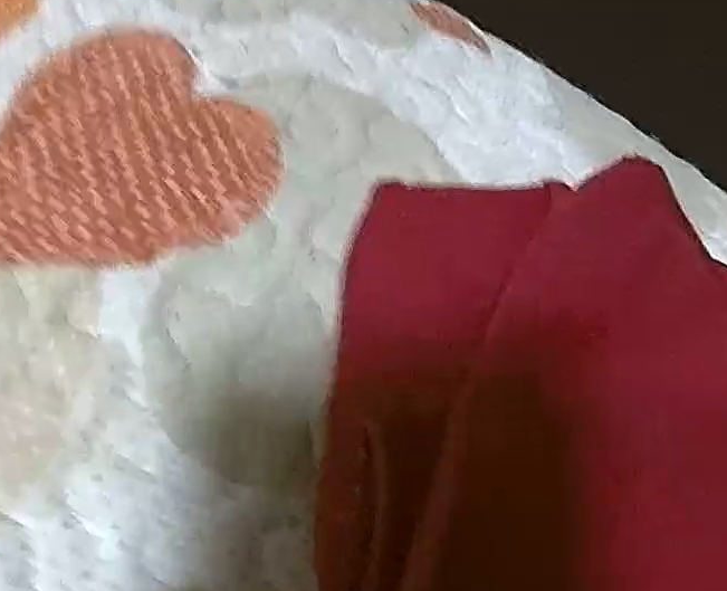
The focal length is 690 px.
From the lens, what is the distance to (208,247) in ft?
0.565

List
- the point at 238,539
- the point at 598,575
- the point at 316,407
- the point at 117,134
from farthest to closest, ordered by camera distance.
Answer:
the point at 117,134 → the point at 316,407 → the point at 238,539 → the point at 598,575

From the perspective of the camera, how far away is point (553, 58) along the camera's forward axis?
320 mm

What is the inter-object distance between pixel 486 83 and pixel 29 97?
0.164 m

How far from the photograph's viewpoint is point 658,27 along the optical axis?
0.965 feet

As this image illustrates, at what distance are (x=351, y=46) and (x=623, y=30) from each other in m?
0.147

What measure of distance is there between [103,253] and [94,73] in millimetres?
68

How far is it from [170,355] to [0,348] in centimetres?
4.0

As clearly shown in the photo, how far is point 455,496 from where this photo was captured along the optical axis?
118 millimetres

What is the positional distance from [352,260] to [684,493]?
94 mm

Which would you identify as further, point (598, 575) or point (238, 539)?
point (238, 539)

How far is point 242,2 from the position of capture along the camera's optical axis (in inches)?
9.26

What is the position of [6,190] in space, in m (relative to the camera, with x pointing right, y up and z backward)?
(-0.091, 0.032, -0.162)

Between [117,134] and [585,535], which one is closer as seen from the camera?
[585,535]

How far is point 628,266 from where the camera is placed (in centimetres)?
16.9

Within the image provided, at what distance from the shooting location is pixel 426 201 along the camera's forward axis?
0.595 ft

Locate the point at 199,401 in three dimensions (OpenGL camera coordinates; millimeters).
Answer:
(-37, -23, -151)

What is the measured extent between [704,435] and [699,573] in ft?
0.113

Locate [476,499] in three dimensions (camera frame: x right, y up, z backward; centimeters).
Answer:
(2.0, -3.6, -11.9)

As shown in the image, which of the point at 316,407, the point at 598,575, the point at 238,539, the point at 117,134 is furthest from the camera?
the point at 117,134

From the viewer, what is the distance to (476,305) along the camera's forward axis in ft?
0.531

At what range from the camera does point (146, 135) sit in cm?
18.4
